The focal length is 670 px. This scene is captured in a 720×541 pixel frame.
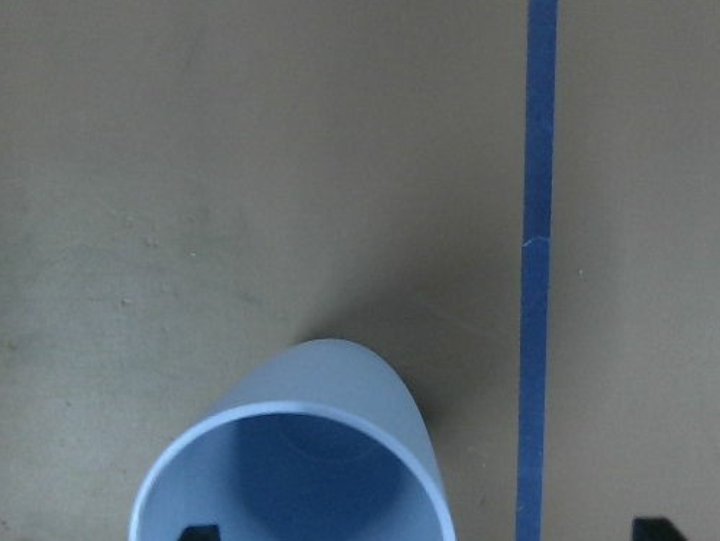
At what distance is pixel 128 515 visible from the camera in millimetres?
275

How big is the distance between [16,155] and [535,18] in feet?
0.637

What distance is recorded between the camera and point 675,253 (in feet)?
0.803

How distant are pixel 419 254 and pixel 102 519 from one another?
6.70 inches

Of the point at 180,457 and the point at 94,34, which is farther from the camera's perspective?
the point at 94,34

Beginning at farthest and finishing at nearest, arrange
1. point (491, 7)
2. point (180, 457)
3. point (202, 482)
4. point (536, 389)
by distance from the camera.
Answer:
point (536, 389), point (491, 7), point (202, 482), point (180, 457)

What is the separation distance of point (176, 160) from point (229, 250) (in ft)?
0.124

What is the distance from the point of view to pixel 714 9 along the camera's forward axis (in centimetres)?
23.1

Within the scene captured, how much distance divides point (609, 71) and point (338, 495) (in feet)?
0.591

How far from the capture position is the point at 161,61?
245mm

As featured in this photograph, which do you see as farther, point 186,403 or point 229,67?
point 186,403

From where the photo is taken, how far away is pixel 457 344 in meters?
0.255

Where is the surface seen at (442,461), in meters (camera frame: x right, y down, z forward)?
(0.033, 0.076, 0.263)

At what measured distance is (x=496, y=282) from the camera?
0.250m

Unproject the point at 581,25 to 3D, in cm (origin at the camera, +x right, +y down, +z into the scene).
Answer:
(7.7, -8.5, 23.4)

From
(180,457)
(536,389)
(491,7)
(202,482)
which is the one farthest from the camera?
(536,389)

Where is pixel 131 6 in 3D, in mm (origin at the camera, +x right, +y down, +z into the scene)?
(-81, -93, 243)

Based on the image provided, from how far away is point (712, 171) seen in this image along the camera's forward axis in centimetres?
23.9

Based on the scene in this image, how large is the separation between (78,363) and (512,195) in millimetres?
179

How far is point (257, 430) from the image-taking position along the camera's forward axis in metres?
0.249

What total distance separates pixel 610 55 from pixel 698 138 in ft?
0.142

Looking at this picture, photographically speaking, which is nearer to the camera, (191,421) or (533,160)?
(533,160)

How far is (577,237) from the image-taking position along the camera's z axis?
246 mm
